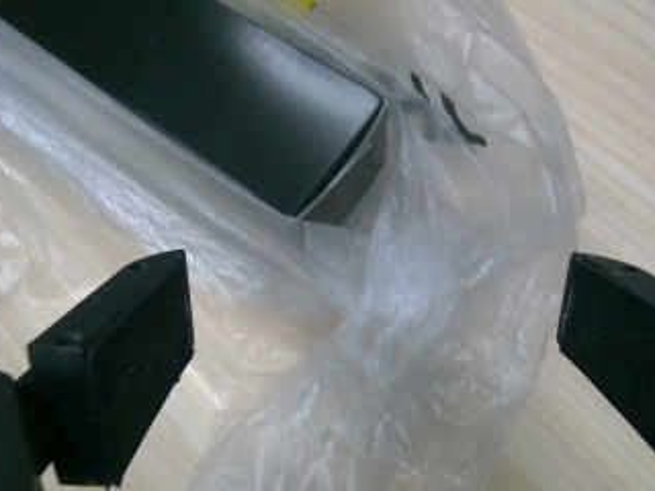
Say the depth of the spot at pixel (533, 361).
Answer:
Maybe 0.168 meters.
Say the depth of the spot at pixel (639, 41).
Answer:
Maybe 0.195 meters.
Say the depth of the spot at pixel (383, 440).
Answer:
Maybe 0.167 meters.
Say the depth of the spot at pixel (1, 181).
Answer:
Maybe 0.210 meters.
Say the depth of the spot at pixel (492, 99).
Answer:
Maybe 0.185 meters.
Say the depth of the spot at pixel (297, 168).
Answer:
Maybe 0.150 meters.
